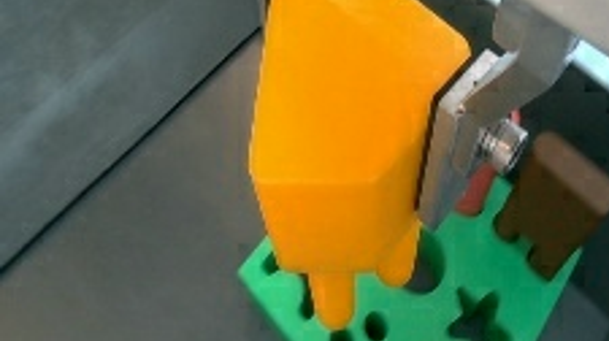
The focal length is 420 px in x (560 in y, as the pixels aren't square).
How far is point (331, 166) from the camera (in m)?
0.107
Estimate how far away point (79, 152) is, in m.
0.472
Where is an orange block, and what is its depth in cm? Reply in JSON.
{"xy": [355, 63], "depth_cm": 11.9}
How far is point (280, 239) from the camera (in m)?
0.124
